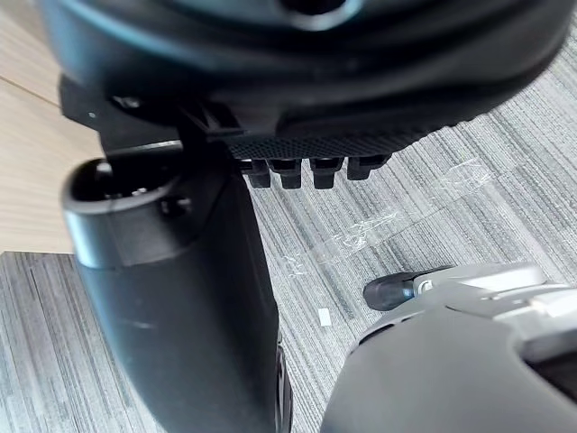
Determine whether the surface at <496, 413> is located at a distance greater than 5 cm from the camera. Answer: yes
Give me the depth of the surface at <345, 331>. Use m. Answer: 0.601 m
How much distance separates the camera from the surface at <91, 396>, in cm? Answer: 75.2 cm
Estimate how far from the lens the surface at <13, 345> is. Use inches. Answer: 33.9 in
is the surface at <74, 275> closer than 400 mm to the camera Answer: no
